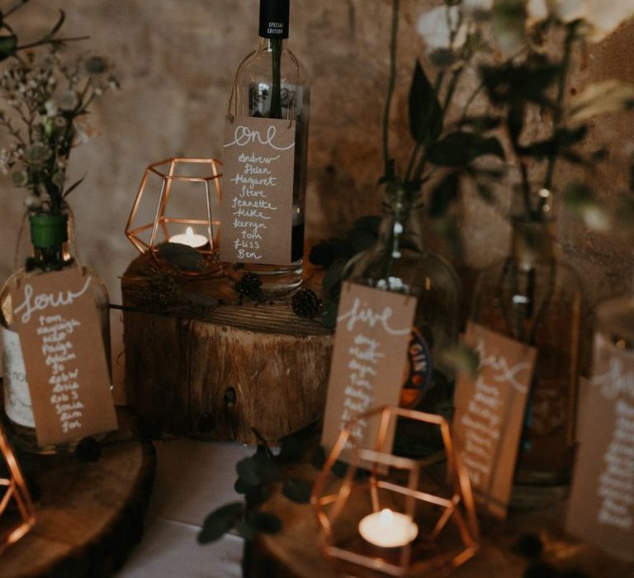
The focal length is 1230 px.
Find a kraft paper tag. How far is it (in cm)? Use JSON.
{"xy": [493, 414], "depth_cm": 86.9}
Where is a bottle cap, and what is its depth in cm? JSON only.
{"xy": [48, 229], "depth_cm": 91.3}
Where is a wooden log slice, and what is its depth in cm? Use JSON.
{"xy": [221, 362], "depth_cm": 106.1}
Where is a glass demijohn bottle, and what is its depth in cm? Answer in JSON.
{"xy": [548, 328], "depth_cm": 89.1}
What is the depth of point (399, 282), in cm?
92.3
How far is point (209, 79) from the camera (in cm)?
131.0
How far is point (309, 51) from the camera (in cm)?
129.7
